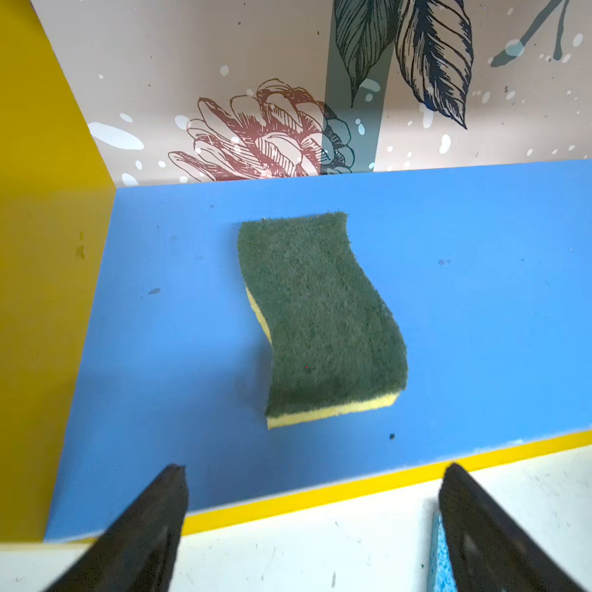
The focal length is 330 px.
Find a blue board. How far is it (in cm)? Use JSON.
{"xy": [583, 294], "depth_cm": 21.7}
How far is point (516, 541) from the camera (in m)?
0.07
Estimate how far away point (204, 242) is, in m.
0.22
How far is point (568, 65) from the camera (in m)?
0.47
